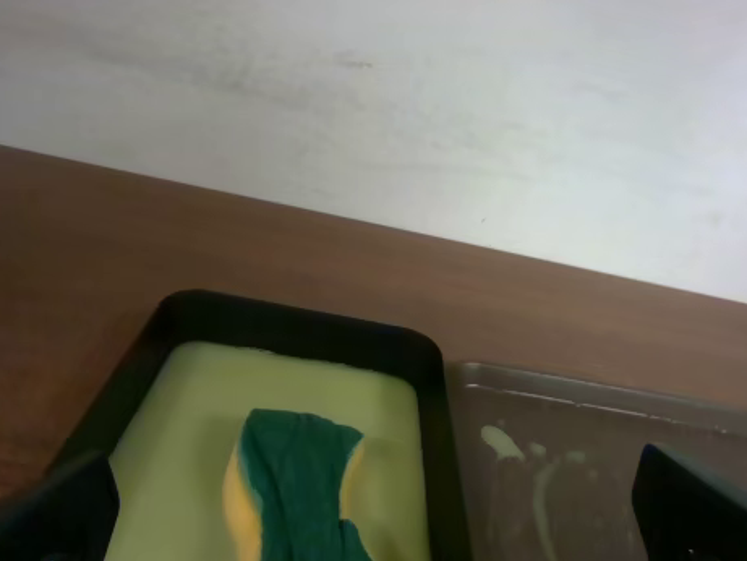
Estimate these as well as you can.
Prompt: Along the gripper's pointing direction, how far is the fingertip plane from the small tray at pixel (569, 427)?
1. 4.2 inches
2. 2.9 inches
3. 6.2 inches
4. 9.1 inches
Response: 4

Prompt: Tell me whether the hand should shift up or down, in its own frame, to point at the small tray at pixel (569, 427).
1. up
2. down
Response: 2

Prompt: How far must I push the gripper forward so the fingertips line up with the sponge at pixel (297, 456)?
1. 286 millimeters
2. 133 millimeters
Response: 2

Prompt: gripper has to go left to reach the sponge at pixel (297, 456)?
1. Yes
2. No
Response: 1

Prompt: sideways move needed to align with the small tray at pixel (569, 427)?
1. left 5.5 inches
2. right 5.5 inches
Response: 2

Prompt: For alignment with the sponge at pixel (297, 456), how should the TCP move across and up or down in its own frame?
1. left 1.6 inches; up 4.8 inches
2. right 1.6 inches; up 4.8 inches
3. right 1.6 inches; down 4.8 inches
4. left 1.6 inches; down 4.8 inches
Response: 4

